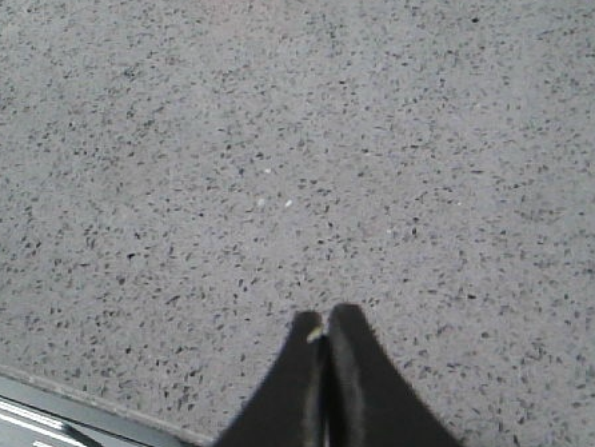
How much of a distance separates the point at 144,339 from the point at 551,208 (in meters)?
0.16

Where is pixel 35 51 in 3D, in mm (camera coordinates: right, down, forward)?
(-133, -88, 338)

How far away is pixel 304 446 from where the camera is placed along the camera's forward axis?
2.93 inches

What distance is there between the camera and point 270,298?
246 mm

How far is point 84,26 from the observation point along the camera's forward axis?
13.50 inches

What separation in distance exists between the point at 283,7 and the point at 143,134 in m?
0.10

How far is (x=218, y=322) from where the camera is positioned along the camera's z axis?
0.799 ft

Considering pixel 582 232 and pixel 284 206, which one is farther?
pixel 284 206

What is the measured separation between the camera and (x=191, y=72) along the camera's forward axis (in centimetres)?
31.4

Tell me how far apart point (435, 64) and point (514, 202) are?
0.266 feet

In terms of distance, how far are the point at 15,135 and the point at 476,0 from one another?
0.23m

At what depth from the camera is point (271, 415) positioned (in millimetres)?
81

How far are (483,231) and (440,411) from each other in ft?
0.23

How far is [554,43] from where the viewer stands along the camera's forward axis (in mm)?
293

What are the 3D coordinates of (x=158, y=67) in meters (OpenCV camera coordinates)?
(-0.068, -0.076, 0.320)

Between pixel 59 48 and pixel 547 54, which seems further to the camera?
pixel 59 48

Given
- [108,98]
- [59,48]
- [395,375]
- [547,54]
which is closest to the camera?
[395,375]

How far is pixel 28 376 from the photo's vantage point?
243 mm

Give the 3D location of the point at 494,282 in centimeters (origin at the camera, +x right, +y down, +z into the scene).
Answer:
(7.1, 2.1, 23.6)

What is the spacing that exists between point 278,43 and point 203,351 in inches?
6.18

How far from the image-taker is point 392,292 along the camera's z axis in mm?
240

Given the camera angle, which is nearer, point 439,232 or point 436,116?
point 439,232

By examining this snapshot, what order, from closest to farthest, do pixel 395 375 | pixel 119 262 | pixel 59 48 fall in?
pixel 395 375 < pixel 119 262 < pixel 59 48
